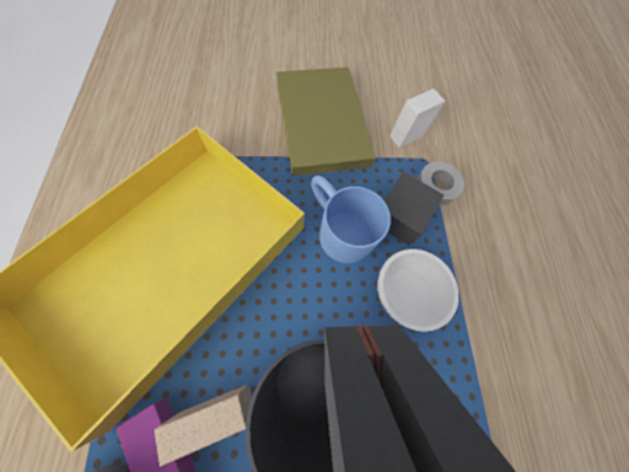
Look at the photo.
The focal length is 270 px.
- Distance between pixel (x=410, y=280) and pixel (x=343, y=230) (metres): 0.103
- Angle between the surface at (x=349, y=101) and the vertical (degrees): 90
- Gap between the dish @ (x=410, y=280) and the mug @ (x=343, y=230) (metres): 0.021
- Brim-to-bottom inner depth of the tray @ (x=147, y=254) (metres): 0.044
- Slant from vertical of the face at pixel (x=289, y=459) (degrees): 2
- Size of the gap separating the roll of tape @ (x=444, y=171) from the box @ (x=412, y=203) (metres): 0.009
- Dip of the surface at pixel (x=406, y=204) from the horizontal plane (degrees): 0
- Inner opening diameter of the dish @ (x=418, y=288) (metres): 0.081
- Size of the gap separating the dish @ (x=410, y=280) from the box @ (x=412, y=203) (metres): 0.014
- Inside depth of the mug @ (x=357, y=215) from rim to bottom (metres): 0.061
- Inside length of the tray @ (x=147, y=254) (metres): 0.282
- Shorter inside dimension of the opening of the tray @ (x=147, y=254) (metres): 0.174
